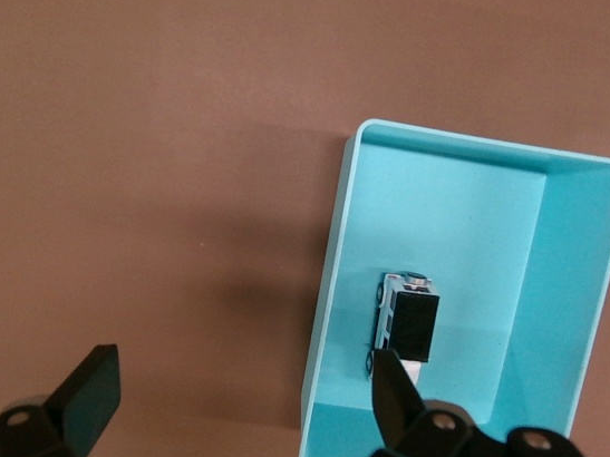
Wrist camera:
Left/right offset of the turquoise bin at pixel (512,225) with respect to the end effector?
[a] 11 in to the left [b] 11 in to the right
[b] 11 in to the right

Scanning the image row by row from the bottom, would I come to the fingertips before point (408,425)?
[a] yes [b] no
[b] no

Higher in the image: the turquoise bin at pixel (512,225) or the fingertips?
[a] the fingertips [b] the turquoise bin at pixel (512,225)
[b] the turquoise bin at pixel (512,225)

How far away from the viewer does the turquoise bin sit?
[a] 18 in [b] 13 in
[a] 18 in

